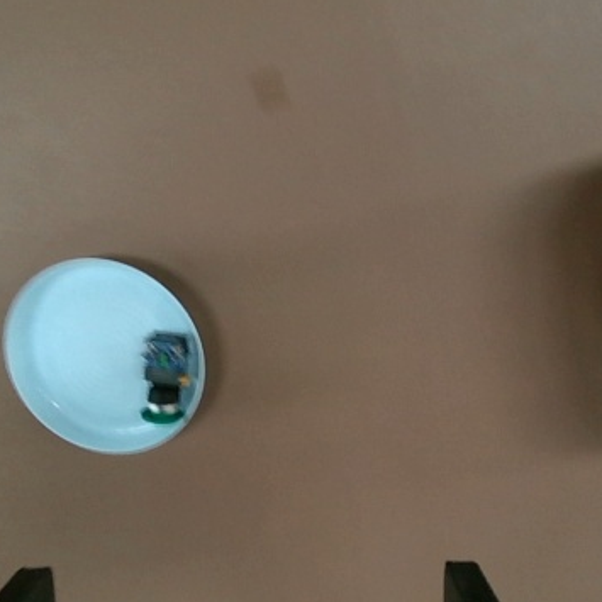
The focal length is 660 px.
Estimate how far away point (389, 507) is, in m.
0.620
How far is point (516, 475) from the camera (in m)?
0.596
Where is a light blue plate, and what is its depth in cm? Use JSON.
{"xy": [80, 323], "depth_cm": 60.2}
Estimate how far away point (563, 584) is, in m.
0.621
